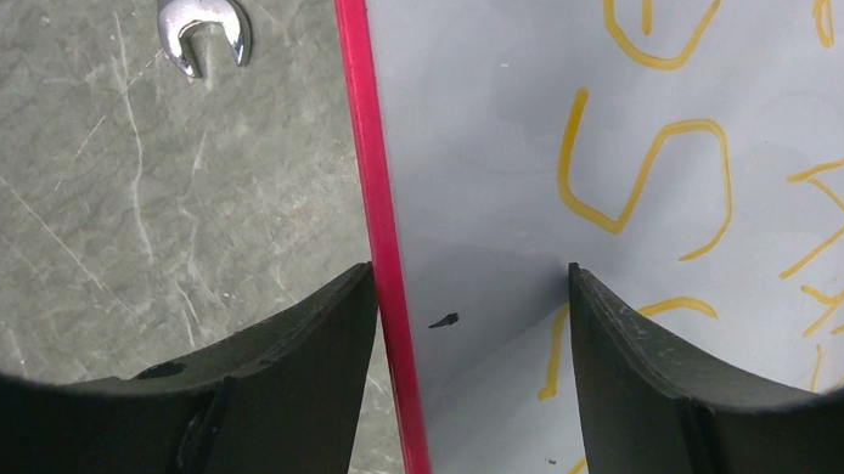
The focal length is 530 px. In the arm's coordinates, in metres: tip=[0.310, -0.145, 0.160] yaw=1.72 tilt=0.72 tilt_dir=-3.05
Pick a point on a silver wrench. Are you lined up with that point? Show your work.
Silver wrench: at (193, 3)
Going straight down, the gripper lands at: (473, 277)
Offset right in the image ≈ -0.139 m
Offset up in the image ≈ 0.103 m
Image right, in the arm's axes = (cos(yaw), sin(yaw)) = (cos(1.72), sin(1.72)) = (-0.149, 0.989)
Image up, in the arm's axes = (-sin(yaw), cos(yaw)) = (-0.989, -0.149)
Move = offset right × image right + offset up × image up = -0.139 × (-0.149, 0.989) + 0.103 × (-0.989, -0.149) = (-0.081, -0.153) m
Target = tip + move = (0.310, -0.145) + (-0.081, -0.153) = (0.229, -0.298) m
Distance to move = √((-0.081)² + (-0.153)²) = 0.173 m
Lined up (within 0.02 m)? 0.173 ≥ 0.02, so no
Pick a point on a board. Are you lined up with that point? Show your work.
Board: at (641, 85)
Going straight down, the gripper lands at: (473, 277)
Offset right in the image ≈ 0.052 m
Offset up in the image ≈ 0.056 m
Image right, in the arm's axes = (cos(yaw), sin(yaw)) = (cos(1.72), sin(1.72)) = (-0.149, 0.989)
Image up, in the arm's axes = (-sin(yaw), cos(yaw)) = (-0.989, -0.149)
Move = offset right × image right + offset up × image up = 0.052 × (-0.149, 0.989) + 0.056 × (-0.989, -0.149) = (-0.063, 0.043) m
Target = tip + move = (0.310, -0.145) + (-0.063, 0.043) = (0.247, -0.102) m
Distance to move = √((-0.063)² + 0.043²) = 0.076 m
Lined up (within 0.02 m)? 0.076 ≥ 0.02, so no
